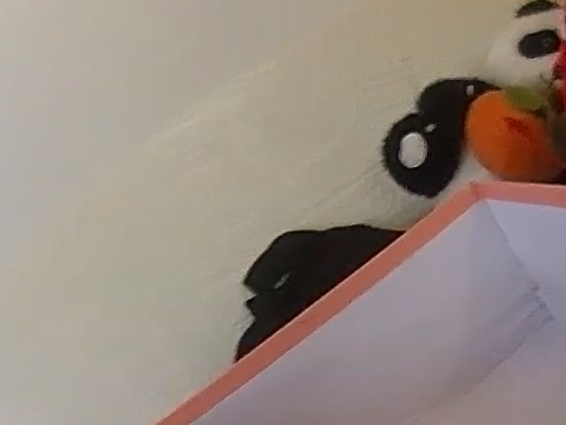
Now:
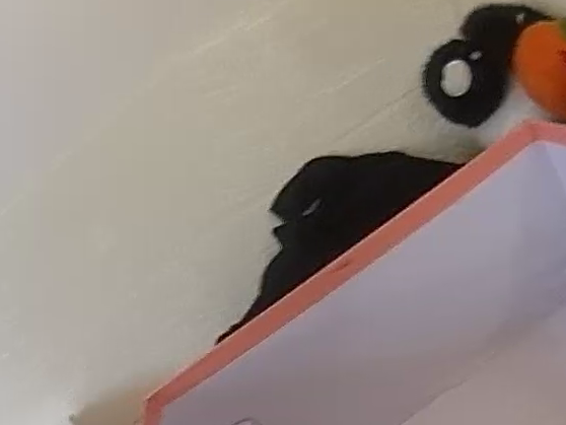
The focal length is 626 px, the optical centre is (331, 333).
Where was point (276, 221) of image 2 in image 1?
[248, 294]
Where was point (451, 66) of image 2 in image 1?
[408, 139]
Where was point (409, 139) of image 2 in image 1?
[373, 212]
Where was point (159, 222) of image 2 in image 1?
[137, 295]
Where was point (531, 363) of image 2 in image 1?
[486, 406]
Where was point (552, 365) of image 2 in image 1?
[505, 406]
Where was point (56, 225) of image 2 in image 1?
[39, 298]
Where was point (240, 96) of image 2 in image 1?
[213, 175]
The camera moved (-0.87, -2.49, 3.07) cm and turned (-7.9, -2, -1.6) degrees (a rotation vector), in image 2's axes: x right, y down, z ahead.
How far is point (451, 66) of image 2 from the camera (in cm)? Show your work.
Match in image 1: (408, 139)
Lens distortion: too large to triangulate
Depth ≈ 56.1 cm
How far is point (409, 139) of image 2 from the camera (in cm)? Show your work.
Match in image 1: (373, 212)
Lens distortion: too large to triangulate
Depth ≈ 71.3 cm
